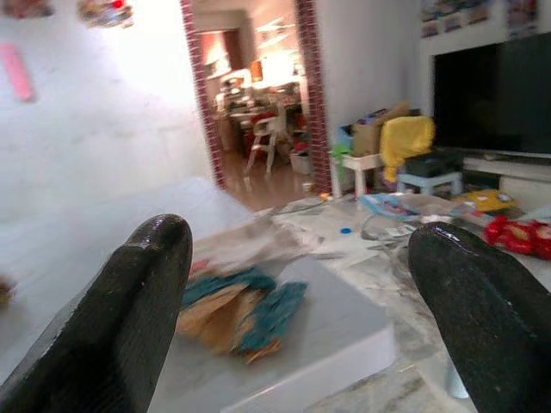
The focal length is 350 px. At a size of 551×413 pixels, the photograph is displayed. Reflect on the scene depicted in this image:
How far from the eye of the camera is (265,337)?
30.4 cm

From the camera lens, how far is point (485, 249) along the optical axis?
0.254 feet

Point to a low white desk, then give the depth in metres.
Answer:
[328,327], 0.337 metres

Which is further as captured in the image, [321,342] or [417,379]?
[417,379]

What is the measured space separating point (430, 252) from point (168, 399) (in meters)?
0.274

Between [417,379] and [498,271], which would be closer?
[498,271]

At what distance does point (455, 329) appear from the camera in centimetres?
8.0

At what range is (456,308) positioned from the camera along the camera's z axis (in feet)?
0.259

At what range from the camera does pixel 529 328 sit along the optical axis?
0.060 meters

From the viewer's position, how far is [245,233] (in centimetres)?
55.4

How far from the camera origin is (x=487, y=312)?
69mm

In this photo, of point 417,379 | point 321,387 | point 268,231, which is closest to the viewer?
point 321,387

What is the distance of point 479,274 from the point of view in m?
0.072

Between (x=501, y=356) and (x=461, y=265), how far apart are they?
20 millimetres

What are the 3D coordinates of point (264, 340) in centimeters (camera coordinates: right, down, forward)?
(-1.2, 11.6, 30.2)

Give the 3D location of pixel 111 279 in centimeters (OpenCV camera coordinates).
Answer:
(-3.2, 1.4, 6.6)

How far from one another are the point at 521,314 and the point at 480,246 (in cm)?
2.0
